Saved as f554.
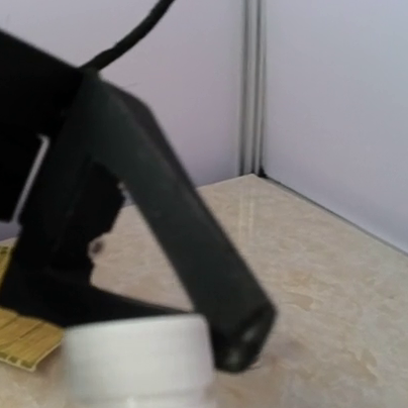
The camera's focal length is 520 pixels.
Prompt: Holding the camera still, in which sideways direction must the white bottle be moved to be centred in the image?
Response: right

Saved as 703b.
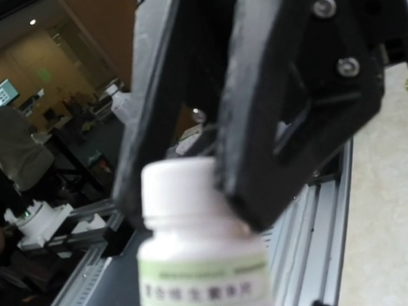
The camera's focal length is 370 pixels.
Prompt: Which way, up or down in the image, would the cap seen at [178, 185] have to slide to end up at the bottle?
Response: down

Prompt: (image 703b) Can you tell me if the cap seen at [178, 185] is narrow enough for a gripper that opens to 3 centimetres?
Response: yes

